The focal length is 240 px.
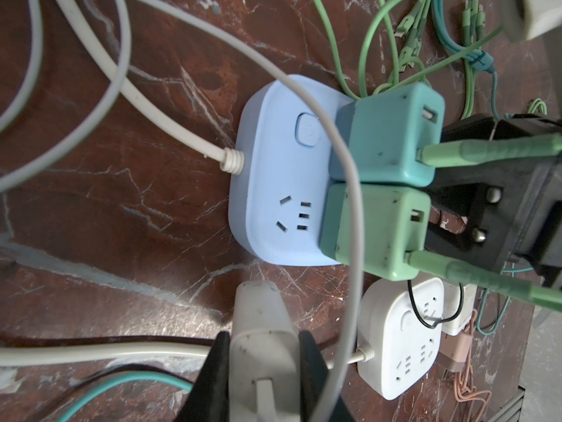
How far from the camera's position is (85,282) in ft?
0.355

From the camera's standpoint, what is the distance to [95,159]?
105 mm

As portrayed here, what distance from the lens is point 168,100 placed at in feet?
0.389

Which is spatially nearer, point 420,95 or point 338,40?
point 420,95

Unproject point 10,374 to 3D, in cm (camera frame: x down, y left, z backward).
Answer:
(6.7, 11.9, -9.7)

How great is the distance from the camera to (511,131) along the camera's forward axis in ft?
0.458

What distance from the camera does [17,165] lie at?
0.091 metres

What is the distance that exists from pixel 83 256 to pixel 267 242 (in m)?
0.089

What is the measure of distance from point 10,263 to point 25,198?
0.026 meters

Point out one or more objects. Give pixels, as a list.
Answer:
- white plug [260,325]

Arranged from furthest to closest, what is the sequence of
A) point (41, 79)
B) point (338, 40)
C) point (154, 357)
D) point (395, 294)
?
point (395, 294), point (338, 40), point (154, 357), point (41, 79)

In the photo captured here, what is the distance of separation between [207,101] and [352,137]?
8.1 cm

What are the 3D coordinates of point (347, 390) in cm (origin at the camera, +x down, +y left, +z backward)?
(16.1, -6.3, -23.3)

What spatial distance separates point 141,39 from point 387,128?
123mm

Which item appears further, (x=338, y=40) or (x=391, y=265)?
(x=338, y=40)

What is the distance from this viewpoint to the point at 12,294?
0.310ft

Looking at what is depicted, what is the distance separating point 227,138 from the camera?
138mm

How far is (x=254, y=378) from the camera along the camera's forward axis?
0.073 m
